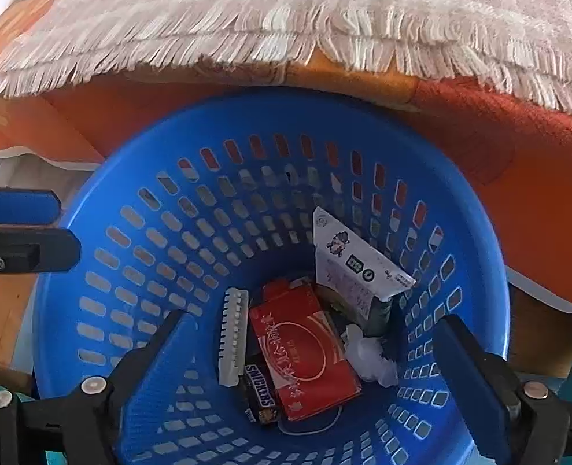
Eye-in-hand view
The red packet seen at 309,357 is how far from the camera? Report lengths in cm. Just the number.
34.4
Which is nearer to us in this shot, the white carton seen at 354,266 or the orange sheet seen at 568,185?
orange sheet
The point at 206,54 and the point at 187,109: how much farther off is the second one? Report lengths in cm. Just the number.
5.9
